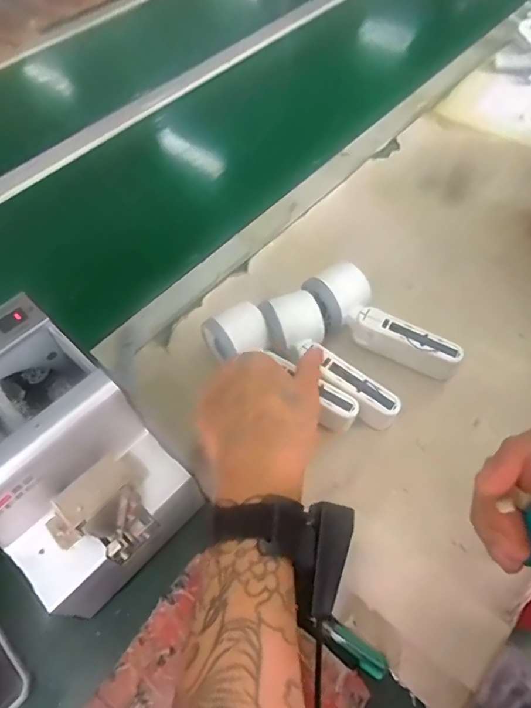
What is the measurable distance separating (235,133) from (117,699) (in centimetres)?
138.2

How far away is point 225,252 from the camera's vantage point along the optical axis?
1.834 feet

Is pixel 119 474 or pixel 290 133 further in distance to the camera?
pixel 290 133

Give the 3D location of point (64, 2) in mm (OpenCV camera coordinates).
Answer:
(-390, -684, 904)

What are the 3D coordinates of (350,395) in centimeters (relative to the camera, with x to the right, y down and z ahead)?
(7.5, 3.6, 40.9)

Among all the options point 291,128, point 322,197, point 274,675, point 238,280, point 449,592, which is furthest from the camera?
point 291,128

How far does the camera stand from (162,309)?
1.646ft

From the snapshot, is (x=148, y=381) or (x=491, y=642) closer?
(x=491, y=642)

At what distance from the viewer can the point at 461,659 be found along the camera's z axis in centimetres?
33.5

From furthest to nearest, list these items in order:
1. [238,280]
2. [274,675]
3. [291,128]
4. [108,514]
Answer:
[291,128], [238,280], [108,514], [274,675]

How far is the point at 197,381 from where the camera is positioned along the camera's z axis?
485 mm

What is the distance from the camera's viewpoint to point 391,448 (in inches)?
16.29

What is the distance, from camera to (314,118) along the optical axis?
1288 mm

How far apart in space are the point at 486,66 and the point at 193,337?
65.3cm

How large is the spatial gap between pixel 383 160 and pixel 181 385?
40.9cm

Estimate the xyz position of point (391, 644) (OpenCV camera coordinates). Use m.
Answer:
(0.092, 0.212, 0.340)

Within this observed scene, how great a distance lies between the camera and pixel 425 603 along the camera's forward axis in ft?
1.163

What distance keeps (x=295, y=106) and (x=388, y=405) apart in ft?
3.729

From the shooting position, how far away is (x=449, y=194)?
1.919 feet

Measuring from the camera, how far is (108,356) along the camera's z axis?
18.68 inches

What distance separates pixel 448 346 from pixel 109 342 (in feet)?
1.093

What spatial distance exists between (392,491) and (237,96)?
48.96 inches

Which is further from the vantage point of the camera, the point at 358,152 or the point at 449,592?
the point at 358,152
